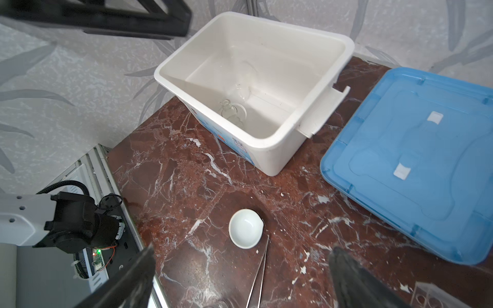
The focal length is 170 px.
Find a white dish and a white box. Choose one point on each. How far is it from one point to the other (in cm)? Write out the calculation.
White dish: at (245, 222), depth ≈ 34.2 cm
White box: at (267, 64), depth ≈ 43.1 cm
Gap in the image plane ≈ 34.0 cm
Depth gap = 43.1 − 34.2 = 8.9 cm
Straight-line distance = √(gap in the image plane² + depth gap²) = √(34.0² + 8.9²) = 35.1 cm
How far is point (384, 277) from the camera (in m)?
0.270
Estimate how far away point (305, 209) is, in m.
0.340
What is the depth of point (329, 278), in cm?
28.5
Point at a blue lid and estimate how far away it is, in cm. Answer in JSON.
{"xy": [408, 159], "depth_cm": 32.9}
